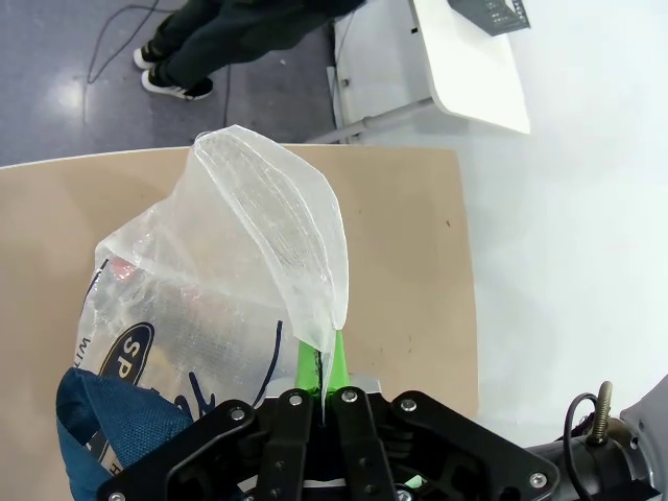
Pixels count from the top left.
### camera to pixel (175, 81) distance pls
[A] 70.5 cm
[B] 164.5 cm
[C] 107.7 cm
C

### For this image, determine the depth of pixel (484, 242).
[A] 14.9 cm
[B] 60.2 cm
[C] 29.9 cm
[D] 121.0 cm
D

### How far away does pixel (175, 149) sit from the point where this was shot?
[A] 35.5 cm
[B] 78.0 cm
A

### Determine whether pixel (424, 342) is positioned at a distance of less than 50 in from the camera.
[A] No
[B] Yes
B

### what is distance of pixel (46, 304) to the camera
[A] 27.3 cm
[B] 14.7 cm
A

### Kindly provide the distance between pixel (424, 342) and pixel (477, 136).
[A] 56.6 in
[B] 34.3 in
B

